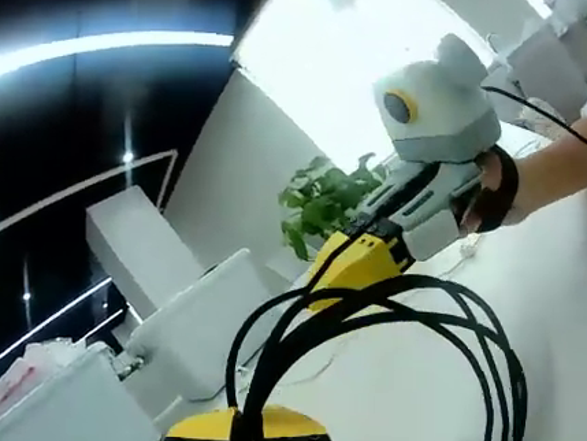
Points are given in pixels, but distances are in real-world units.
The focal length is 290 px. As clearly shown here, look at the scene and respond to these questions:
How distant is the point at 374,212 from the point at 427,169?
2.08 inches

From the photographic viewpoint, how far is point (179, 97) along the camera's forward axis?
275.4 centimetres

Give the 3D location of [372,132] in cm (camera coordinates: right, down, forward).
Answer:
(70.3, -77.8, 238.1)

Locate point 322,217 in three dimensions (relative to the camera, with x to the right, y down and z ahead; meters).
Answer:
(0.084, -0.011, 0.847)

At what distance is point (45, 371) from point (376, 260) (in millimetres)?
669

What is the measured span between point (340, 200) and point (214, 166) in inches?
114.93

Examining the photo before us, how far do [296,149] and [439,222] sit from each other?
2.778 metres

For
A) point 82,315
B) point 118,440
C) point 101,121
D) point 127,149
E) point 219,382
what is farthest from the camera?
point 82,315

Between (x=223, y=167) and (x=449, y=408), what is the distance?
3482 millimetres

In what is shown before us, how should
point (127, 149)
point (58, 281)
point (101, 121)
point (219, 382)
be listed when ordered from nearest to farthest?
1. point (219, 382)
2. point (101, 121)
3. point (127, 149)
4. point (58, 281)

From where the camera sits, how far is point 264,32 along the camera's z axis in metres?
2.433

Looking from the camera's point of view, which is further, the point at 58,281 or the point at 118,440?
the point at 58,281

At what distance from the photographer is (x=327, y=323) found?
0.360ft

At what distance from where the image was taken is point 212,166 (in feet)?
11.512

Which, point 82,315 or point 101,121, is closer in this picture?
point 101,121

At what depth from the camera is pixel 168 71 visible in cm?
233.7

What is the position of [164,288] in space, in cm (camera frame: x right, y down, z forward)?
(-128.5, 66.1, 263.1)

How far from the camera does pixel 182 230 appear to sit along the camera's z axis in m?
4.387

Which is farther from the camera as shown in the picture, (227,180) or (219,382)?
(227,180)

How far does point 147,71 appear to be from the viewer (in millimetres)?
2147

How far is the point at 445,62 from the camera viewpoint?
143 millimetres

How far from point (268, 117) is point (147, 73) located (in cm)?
128.1

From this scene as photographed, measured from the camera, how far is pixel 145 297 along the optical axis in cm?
252.8
